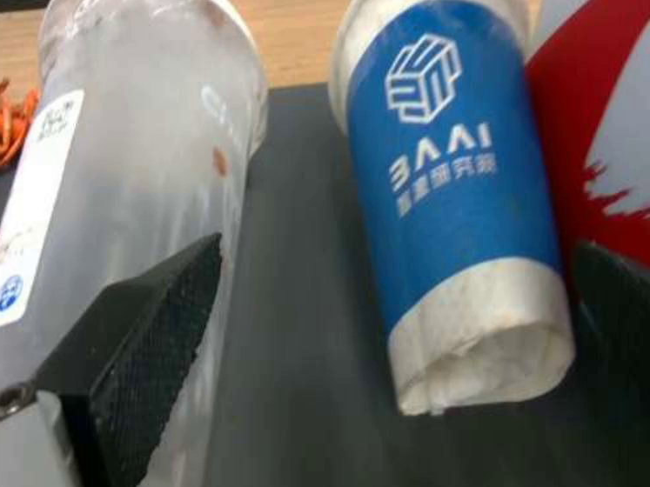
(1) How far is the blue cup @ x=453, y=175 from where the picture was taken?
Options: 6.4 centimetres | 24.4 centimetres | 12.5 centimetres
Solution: 12.5 centimetres
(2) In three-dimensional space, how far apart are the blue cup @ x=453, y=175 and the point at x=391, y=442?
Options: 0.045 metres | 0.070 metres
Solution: 0.070 metres
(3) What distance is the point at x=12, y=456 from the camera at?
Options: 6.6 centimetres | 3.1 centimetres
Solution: 6.6 centimetres
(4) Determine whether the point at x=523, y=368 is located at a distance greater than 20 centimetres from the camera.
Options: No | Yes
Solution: No
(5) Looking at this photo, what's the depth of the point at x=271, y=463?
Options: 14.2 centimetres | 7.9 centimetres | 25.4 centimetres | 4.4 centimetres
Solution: 14.2 centimetres
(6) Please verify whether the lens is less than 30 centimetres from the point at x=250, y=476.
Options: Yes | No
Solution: Yes
